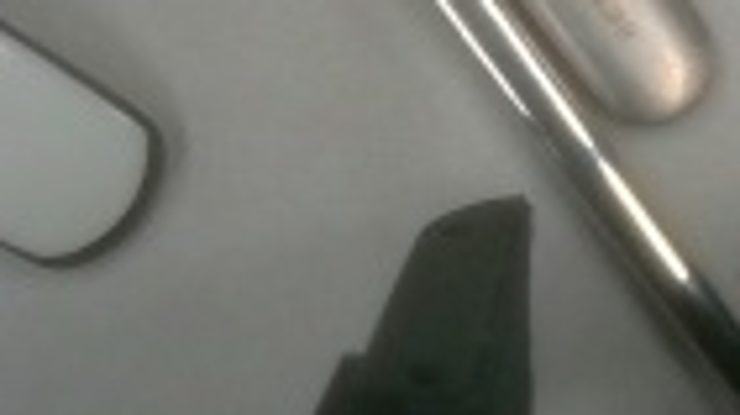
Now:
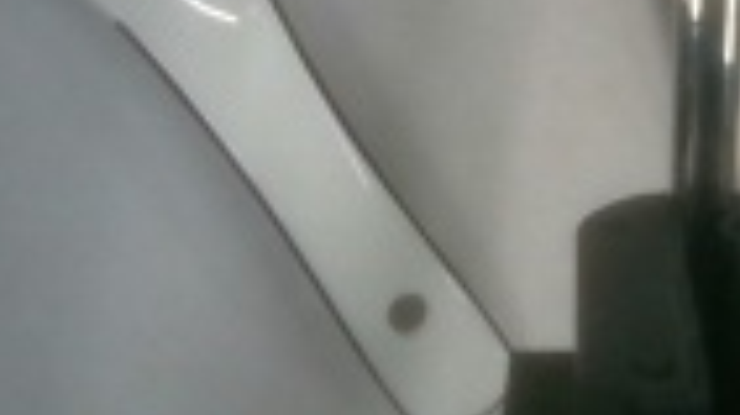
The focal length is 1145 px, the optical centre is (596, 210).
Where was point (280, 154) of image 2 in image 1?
out of view
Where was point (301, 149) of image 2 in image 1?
out of view
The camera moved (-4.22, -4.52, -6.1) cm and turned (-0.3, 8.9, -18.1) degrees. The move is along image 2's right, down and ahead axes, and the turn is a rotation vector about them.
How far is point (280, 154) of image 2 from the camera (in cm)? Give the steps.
Same point in image 1: out of view, so can't triangulate
Depth by eye ≈ 14.2 cm
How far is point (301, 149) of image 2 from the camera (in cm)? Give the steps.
Same point in image 1: out of view, so can't triangulate
Depth by eye ≈ 14.2 cm
